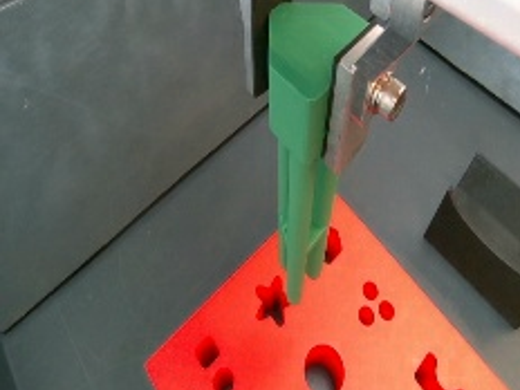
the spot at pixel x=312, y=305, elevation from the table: 4.9 cm
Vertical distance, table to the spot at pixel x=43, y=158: 11.2 cm
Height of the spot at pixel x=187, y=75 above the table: 8.8 cm
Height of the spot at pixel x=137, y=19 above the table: 15.8 cm
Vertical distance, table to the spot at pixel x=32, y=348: 0.0 cm
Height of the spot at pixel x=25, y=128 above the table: 13.8 cm
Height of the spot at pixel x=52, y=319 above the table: 0.0 cm
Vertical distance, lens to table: 36.5 cm
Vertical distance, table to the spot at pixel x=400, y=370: 4.9 cm
